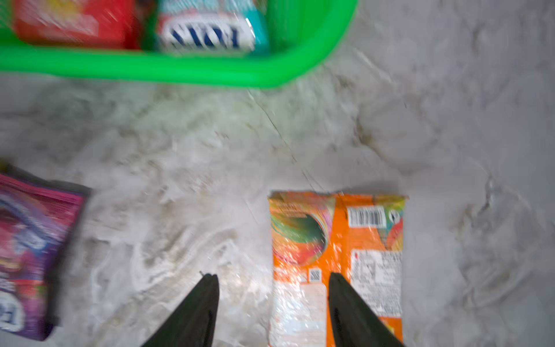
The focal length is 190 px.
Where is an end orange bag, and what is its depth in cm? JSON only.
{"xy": [338, 233], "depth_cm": 18.6}
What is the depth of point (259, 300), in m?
0.212
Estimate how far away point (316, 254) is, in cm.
18.6
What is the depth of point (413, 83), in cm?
21.0
